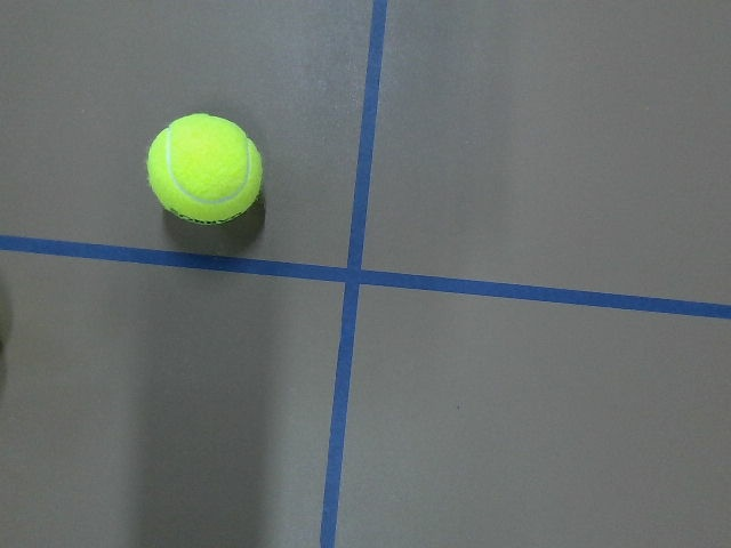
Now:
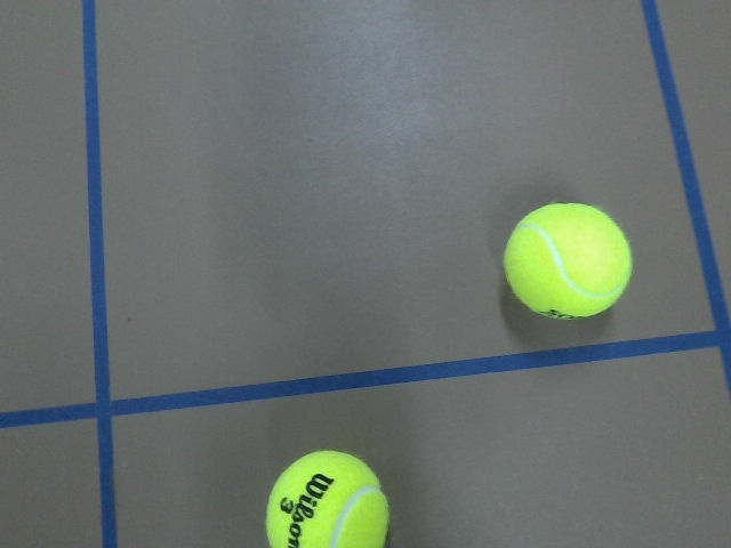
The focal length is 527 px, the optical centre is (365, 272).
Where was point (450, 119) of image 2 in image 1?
[162, 21]
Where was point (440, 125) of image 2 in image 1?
[151, 24]
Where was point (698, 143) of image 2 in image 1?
[381, 98]
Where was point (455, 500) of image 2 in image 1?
[75, 369]
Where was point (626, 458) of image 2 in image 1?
[238, 361]
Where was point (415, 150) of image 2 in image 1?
[121, 42]
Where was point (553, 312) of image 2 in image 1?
[171, 209]
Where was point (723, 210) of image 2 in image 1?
[385, 164]
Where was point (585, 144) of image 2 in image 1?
[280, 75]
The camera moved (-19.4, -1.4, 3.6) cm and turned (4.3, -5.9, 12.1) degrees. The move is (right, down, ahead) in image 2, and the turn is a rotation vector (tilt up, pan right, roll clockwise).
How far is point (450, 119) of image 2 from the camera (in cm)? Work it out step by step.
Match in image 1: (162, 21)
Lens distortion: small
Corrected for the turn = (162, 21) rotated by (-4.3, 5.9, -12.1) degrees = (186, 115)
Disparity in x = 186 - 450 = -264 px
Pixels from centre = 186 - 365 = -179 px
Depth = (focal length * move right - pixels from centre * move ahead) / disparity = (527 * (-19.4) - (-179) * 3.6) / (-264) = (-10223.8 - (-644.4)) / (-264) = -9579.4 / (-264) = 36.3 cm
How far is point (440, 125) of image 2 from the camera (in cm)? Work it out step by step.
Match in image 1: (151, 24)
Lens distortion: small
Corrected for the turn = (151, 24) rotated by (-4.3, 5.9, -12.1) degrees = (177, 120)
Disparity in x = 177 - 440 = -263 px
Pixels from centre = 177 - 365 = -188 px
Depth = (focal length * move right - pixels from centre * move ahead) / disparity = (527 * (-19.4) - (-188) * 3.6) / (-263) = (-10223.8 - (-676.8)) / (-263) = -9547 / (-263) = 36.3 cm
